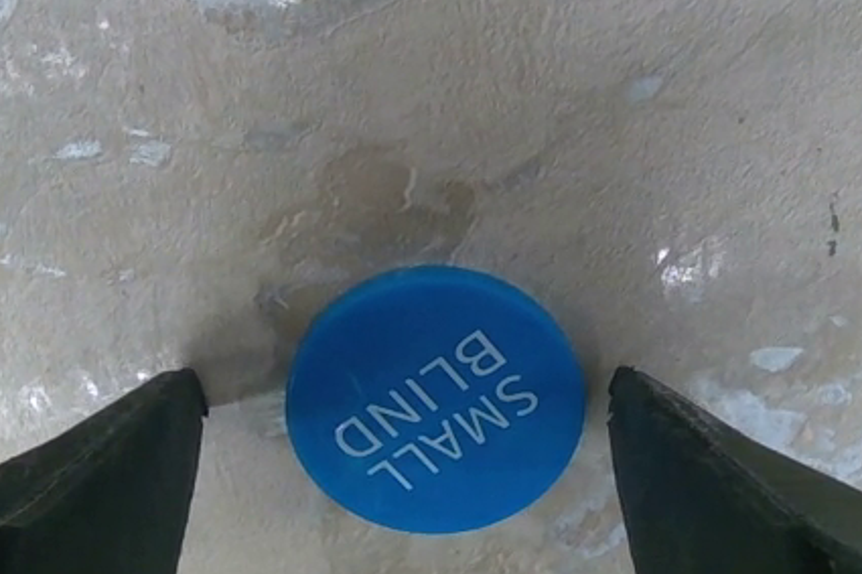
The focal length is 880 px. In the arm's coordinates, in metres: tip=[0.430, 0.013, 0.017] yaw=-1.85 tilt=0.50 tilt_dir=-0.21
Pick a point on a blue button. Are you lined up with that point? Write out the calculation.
Blue button: pixel (439, 378)
Spot straight below the gripper: (398, 438)
Error right in the picture ~ 0.007 m
Error up in the picture ~ 0.011 m
Picture right, in the arm's axes = (cos(yaw), sin(yaw)) = (cos(-1.85), sin(-1.85)) = (-0.276, -0.961)
Picture up, in the arm's axes = (-sin(yaw), cos(yaw)) = (0.961, -0.276)
Move = error right * picture right + error up * picture up = 0.007 * (-0.276, -0.961) + 0.011 * (0.961, -0.276) = (0.009, -0.010) m
New position = tip + move = (0.430, 0.013) + (0.009, -0.010) = (0.439, 0.003) m
Distance to move = sqrt(0.009**2 + (-0.010)**2) = 0.013 m
Lined up (within 0.02 m)? 0.013 < 0.02, so yes
